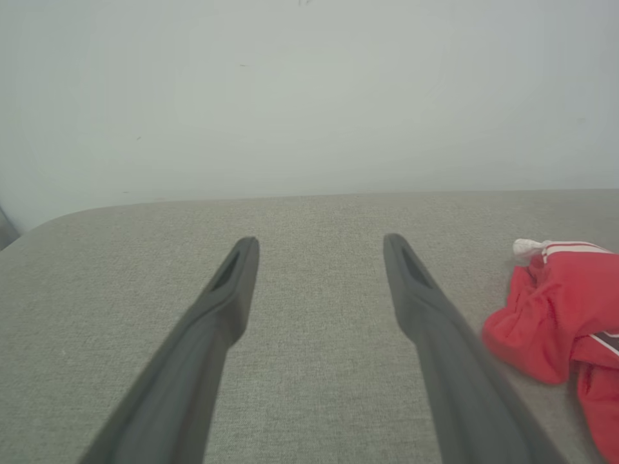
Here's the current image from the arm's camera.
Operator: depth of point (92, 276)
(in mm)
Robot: 338 millimetres
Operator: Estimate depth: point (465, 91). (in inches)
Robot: 21.5 inches
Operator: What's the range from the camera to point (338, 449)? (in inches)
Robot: 7.6 inches
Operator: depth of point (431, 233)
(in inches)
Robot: 14.3 inches
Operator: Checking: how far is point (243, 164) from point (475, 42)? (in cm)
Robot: 47.3 centimetres
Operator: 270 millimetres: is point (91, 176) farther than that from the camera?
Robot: yep
